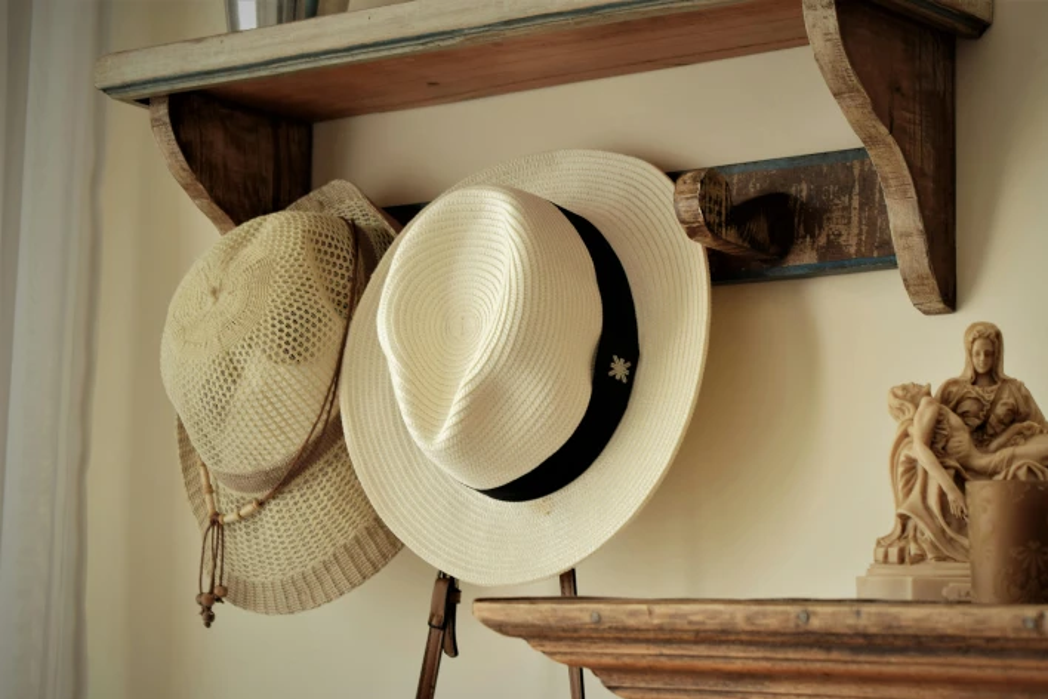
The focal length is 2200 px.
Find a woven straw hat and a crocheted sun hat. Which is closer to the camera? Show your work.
Woven straw hat: pixel (526, 365), depth ≈ 158.5 cm
Crocheted sun hat: pixel (277, 400), depth ≈ 174.5 cm
Depths: 158.5 < 174.5
Closer to the camera: woven straw hat
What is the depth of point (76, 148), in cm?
198.0
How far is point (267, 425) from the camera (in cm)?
174.8
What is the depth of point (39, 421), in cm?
194.7
